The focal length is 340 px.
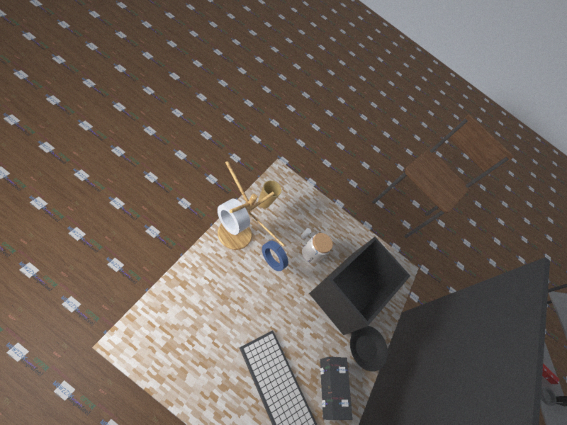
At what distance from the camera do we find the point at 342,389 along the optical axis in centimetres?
110.5

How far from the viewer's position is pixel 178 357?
3.439 ft

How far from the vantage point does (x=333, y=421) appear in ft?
3.66

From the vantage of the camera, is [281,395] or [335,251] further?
[335,251]

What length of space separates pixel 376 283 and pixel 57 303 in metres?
1.57

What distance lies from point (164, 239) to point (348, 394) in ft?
4.62

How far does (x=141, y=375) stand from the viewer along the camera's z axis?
0.99 metres

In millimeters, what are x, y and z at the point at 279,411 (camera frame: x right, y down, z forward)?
(-12, 621, 1058)

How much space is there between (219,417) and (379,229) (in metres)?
2.01

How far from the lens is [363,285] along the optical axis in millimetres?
1408

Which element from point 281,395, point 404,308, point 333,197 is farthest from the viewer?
point 333,197

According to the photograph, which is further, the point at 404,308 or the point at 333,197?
the point at 333,197

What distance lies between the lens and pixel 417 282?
258.2 cm

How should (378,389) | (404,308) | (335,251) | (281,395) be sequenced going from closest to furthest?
(281,395)
(335,251)
(378,389)
(404,308)

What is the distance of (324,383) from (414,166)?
1.85 metres

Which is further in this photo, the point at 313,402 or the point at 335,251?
the point at 335,251

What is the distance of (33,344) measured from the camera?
1596 millimetres

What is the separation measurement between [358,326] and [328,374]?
189 millimetres

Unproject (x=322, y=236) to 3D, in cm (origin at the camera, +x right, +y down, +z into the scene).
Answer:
(15.0, 9.5, 131.6)

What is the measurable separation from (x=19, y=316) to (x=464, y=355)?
1.97 m

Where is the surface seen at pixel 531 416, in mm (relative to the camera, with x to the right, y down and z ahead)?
(639, 524, 870)

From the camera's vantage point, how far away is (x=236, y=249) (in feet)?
4.22

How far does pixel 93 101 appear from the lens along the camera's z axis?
93.07 inches
